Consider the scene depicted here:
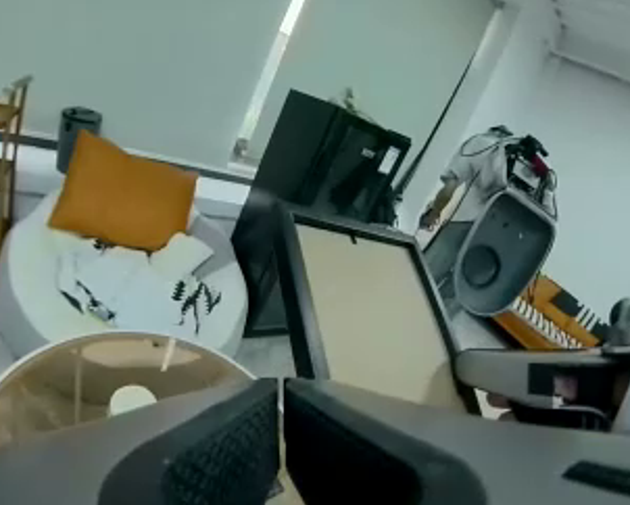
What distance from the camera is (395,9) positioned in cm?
164.7

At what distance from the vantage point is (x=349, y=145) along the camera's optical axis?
41.34 inches

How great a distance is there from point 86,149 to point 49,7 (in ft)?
2.133

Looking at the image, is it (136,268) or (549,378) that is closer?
(549,378)

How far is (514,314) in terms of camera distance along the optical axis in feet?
7.851

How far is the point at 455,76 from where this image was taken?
91.54 inches

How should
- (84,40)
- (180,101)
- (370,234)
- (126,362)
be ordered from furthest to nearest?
(180,101)
(84,40)
(126,362)
(370,234)

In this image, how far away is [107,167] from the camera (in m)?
1.013

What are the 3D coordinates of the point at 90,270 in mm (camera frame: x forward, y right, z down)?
(935, -776, 75)

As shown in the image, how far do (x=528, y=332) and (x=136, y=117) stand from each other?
9.995 ft

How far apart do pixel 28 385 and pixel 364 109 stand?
2.176 meters

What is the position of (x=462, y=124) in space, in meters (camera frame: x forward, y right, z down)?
(2.449, 1.263, -1.056)

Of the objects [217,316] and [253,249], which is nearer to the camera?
[217,316]

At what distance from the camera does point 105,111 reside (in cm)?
116.8

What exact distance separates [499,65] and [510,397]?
116.87 inches

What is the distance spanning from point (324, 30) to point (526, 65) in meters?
2.249

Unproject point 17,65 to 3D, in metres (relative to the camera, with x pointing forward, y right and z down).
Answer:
(0.821, -1.208, -0.760)

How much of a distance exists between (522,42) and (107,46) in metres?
3.163

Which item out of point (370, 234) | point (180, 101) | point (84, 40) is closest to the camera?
point (370, 234)

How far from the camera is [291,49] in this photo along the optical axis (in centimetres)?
147.8

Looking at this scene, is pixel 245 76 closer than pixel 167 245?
No

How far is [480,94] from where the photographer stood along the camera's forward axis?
2.320 metres

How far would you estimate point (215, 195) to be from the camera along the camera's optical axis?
1.609 metres
